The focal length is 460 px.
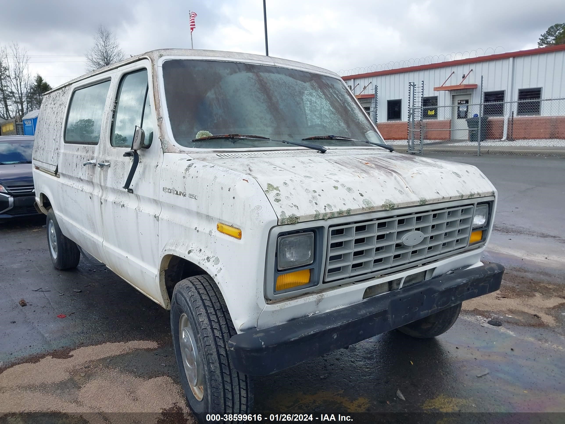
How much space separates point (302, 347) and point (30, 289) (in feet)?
13.4

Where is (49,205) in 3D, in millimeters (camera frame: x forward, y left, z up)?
(5473, 2748, 76)

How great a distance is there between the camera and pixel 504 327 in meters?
3.84

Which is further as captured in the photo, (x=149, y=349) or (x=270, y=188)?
(x=149, y=349)

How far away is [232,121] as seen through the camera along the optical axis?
309 cm

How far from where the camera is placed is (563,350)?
135 inches

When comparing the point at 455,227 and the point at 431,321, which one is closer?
the point at 455,227

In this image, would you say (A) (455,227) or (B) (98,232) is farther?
(B) (98,232)

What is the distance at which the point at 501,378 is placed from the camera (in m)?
3.13

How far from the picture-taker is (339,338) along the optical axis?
2268mm

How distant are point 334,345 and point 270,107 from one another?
69.7 inches

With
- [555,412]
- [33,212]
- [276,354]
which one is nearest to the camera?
[276,354]

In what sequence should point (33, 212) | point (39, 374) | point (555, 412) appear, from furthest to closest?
point (33, 212), point (39, 374), point (555, 412)

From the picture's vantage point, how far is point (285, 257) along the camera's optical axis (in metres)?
2.17

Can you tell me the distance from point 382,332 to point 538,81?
2202cm

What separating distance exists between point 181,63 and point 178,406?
88.5 inches

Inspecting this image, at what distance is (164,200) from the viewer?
278 centimetres

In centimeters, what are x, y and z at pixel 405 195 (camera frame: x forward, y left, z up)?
(252, -67, 9)

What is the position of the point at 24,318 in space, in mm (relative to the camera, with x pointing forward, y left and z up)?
(4301, 2389, -986)

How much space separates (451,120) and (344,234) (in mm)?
23671

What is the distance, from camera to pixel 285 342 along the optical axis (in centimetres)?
211

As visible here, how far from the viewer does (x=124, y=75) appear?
3.54 m

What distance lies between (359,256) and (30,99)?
164 feet
